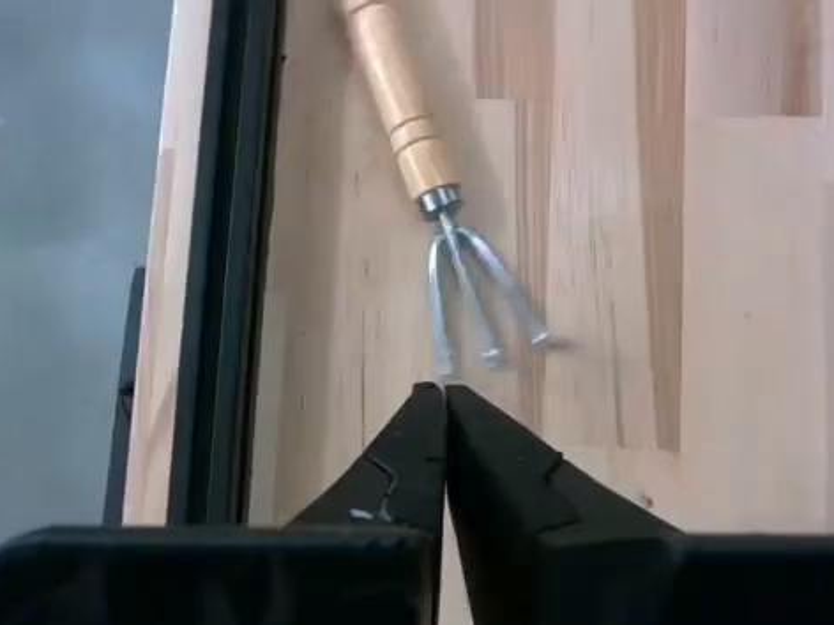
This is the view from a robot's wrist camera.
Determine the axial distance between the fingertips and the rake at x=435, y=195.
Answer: The rake at x=435, y=195: 4.1in.
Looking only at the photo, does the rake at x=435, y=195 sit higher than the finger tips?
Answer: Yes.
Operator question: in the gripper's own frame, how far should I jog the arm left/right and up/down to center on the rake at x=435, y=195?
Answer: Move 0.1in to the right and 1.1in up.
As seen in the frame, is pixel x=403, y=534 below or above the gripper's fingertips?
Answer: Pixel x=403, y=534 appears below the gripper's fingertips in the frame.
